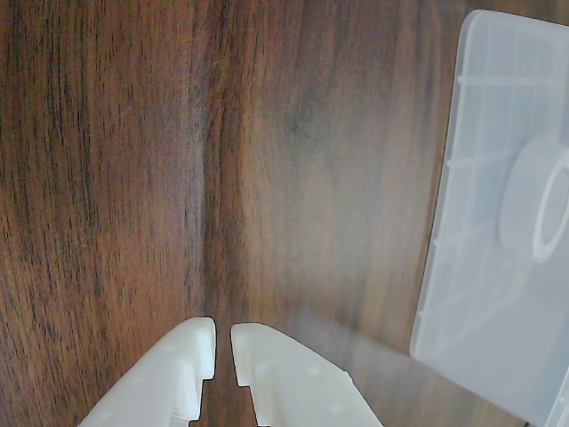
Distance (the spot at <199, 298>, the spot at <191, 134>) (centimeters) = 10
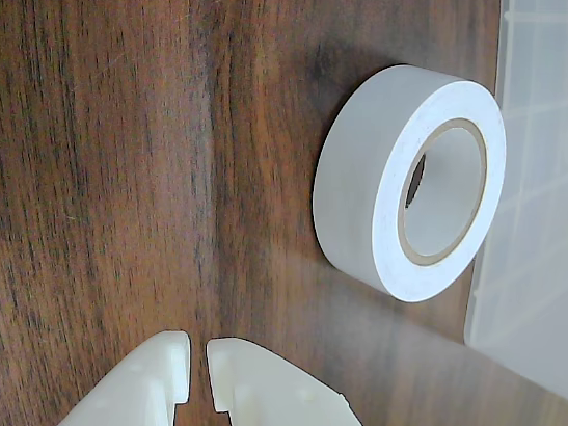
Distance (the spot at <369, 60>, the spot at <90, 79>) (centimeters) = 16
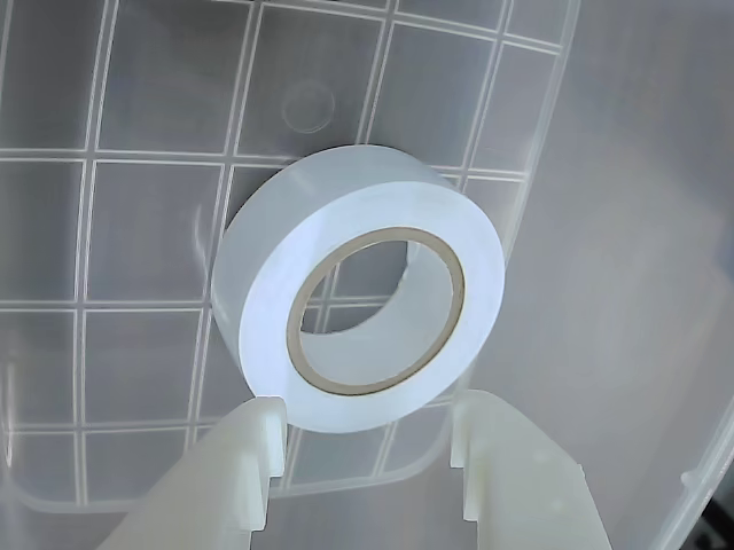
Distance (the spot at <153, 261>, the spot at <88, 305>) (centimeters) = 6
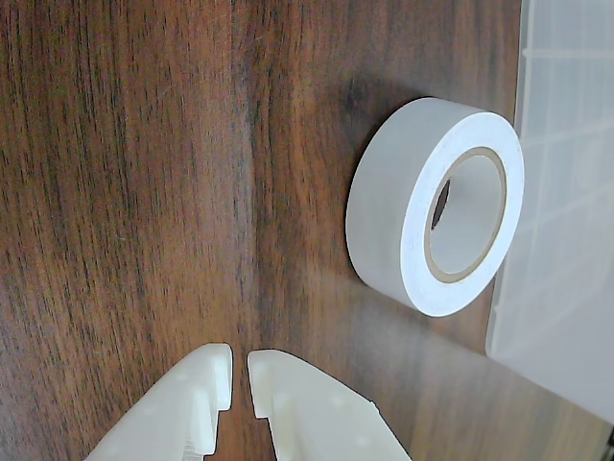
Distance (the spot at <302, 48>, the spot at <129, 141>) (centimeters) = 10
